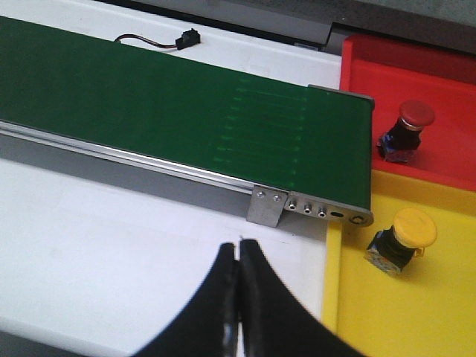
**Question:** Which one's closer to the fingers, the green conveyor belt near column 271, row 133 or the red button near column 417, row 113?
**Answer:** The green conveyor belt.

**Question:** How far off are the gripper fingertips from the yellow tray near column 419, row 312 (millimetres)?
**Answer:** 310 mm away.

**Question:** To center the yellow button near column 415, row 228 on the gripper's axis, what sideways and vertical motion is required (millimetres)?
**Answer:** To line the gripper up with the yellow button near column 415, row 228 in its own frame, it should move 150 mm right and 88 mm down.

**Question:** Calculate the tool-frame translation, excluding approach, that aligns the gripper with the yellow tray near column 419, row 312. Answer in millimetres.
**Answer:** The alignment correction needed for the yellow tray near column 419, row 312 in the end effector's frame is 171 mm right and 181 mm down.

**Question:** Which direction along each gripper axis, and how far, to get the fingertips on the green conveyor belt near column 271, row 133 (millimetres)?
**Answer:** You'd move 32 mm right, 27 mm down and 270 mm forward.

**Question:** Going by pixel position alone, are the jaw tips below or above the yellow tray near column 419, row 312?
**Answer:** The jaw tips appear above the yellow tray near column 419, row 312 in the picture.

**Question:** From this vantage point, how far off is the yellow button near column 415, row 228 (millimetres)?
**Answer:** Depth: 318 mm.

